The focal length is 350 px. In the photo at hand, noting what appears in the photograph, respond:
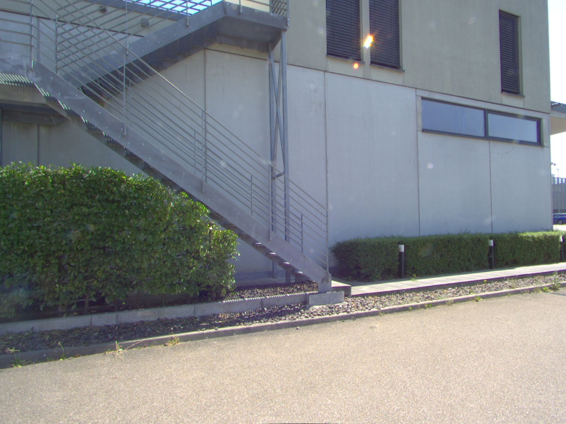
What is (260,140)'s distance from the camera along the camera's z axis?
7842 millimetres

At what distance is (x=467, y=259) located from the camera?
27.4 ft

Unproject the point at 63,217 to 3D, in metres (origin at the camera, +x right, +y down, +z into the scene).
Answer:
(-2.71, 0.06, 4.46)

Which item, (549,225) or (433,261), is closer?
(433,261)

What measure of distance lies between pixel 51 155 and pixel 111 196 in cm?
273

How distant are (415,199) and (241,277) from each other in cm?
521

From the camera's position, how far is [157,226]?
483cm

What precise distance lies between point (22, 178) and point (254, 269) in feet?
14.6

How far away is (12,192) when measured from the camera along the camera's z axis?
4274mm

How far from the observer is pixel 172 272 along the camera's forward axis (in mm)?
4886

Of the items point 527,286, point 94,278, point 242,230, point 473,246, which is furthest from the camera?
point 473,246

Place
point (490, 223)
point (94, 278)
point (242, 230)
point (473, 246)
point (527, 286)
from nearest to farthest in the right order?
point (94, 278)
point (242, 230)
point (527, 286)
point (473, 246)
point (490, 223)

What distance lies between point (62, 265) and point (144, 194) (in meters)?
1.34

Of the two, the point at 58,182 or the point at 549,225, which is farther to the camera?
the point at 549,225

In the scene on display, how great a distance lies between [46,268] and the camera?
4.45 m

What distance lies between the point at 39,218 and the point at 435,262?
754 cm

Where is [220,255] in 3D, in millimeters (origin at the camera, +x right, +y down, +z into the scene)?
(-930, 638, 5258)

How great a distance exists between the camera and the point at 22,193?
4.31m

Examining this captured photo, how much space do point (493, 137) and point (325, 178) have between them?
6.27 metres

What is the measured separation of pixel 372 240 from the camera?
746cm

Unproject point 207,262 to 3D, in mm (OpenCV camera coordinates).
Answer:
(-1112, 723, 5170)

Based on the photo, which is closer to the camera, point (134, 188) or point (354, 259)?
point (134, 188)

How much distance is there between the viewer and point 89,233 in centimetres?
453
